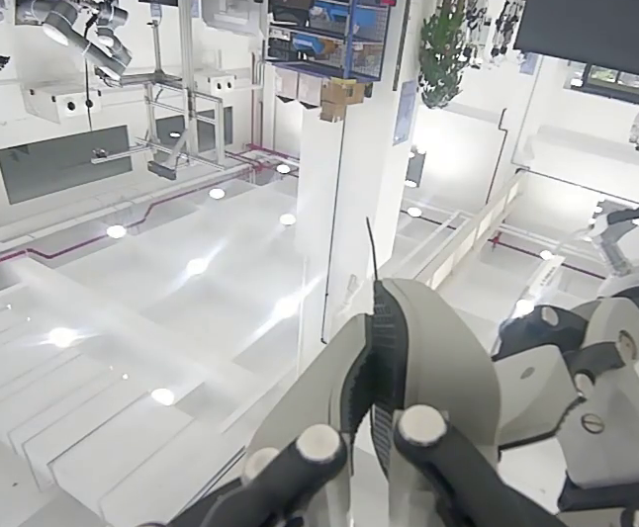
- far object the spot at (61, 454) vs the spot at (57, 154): spot at (57, 154)
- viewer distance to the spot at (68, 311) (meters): 4.41
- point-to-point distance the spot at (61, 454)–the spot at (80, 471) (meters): 0.19
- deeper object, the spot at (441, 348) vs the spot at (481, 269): spot at (481, 269)
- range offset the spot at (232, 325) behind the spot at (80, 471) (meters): 1.45
